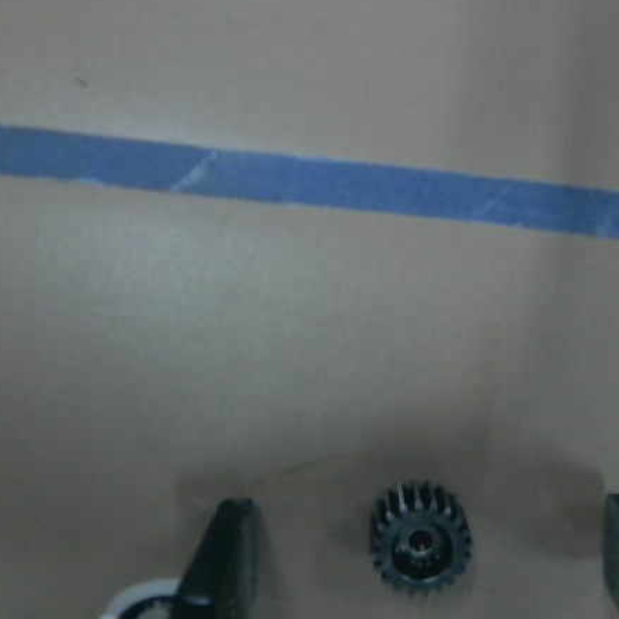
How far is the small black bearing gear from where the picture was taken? Somewhere near 144 mm.
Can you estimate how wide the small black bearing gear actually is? Close to 22 mm.
